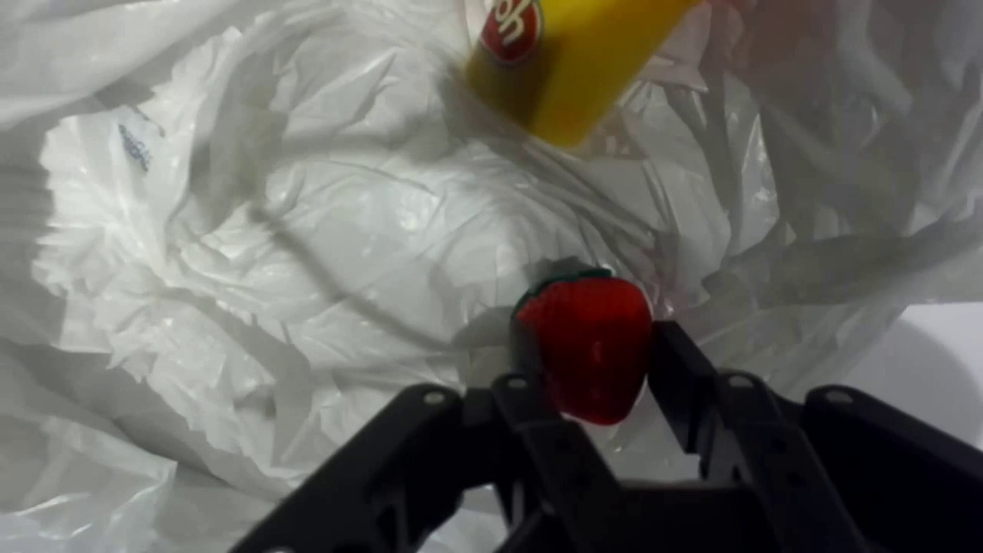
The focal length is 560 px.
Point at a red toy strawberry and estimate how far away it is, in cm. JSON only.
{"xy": [595, 306], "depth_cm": 15.2}
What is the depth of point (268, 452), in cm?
19.8
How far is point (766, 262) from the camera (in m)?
0.173
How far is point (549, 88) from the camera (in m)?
0.140
